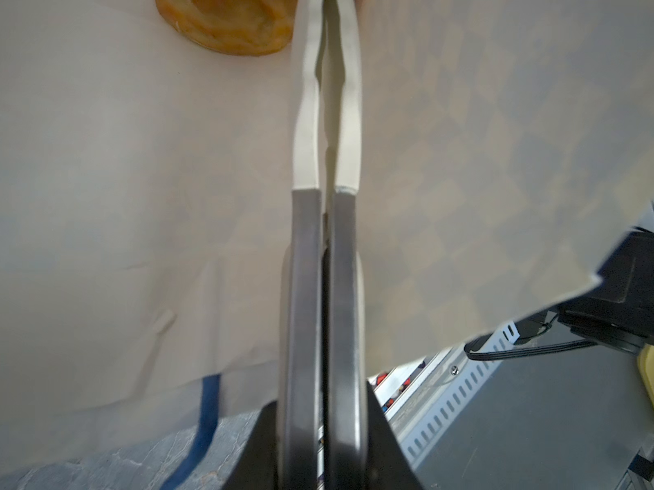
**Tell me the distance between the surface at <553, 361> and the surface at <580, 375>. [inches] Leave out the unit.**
2.7

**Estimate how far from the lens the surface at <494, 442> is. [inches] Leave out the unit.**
14.5

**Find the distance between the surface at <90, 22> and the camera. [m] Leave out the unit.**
0.165

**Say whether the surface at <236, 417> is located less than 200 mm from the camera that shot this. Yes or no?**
No.

